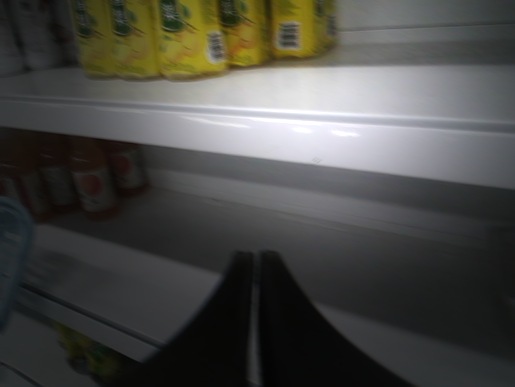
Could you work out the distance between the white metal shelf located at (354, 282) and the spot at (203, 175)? Around 38.6 cm
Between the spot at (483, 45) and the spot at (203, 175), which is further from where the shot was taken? The spot at (203, 175)
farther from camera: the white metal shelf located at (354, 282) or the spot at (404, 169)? The white metal shelf located at (354, 282)
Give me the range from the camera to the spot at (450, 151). Around 23.1 cm
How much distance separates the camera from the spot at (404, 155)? Around 24.3 cm
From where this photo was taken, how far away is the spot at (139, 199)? Around 85.2 cm
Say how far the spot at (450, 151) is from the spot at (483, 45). Around 29.5 cm
